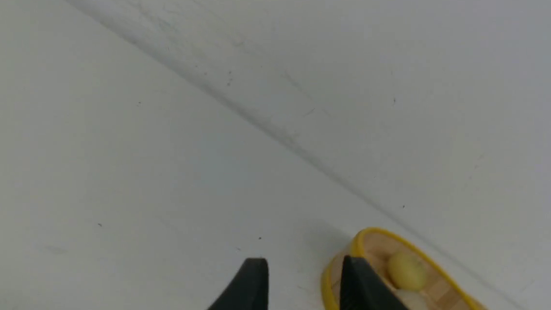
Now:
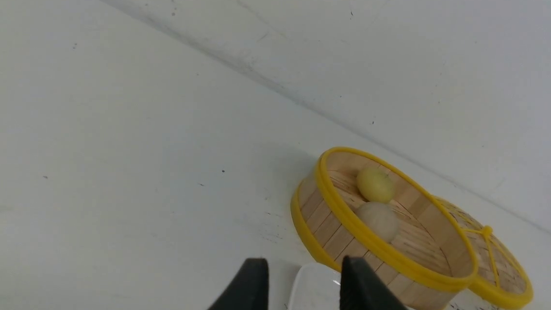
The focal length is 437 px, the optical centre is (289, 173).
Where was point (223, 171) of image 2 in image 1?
[260, 238]
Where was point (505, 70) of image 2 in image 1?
[541, 173]
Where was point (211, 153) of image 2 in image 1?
[250, 219]
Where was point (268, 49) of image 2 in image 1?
[311, 126]
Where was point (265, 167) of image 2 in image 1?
[299, 239]
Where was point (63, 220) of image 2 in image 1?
[111, 268]
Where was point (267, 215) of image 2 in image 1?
[298, 288]
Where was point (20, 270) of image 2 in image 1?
out of view
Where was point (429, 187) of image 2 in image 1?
[457, 281]
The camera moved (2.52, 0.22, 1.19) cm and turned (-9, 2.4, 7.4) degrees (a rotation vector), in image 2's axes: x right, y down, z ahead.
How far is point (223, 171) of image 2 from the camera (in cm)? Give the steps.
Same point in image 1: (260, 238)
Lens distortion: small
Without the rotation = (260, 238) rotated by (9, -2.4, -7.4) degrees = (246, 173)
Disparity in x = 246 - 223 = 23 px
Pixels from centre = 246 - 289 = -43 px
Depth = (focal length * move right - pixels from centre * move ahead) / disparity = (437 * 2.52 - (-43) * 1.19) / 23 = (1101.24 - (-51.17)) / 23 = 1152.41 / 23 = 50.1 cm
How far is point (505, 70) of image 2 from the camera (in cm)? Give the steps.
Same point in image 1: (541, 173)
Lens distortion: small
Without the rotation = (541, 173) rotated by (9, -2.4, -7.4) degrees = (515, 73)
Disparity in x = 515 - 505 = 10 px
Pixels from centre = 515 - 289 = 226 px
Depth = (focal length * move right - pixels from centre * move ahead) / disparity = (437 * 2.52 - 226 * 1.19) / 10 = (1101.24 - 268.94) / 10 = 832.3 / 10 = 83.2 cm
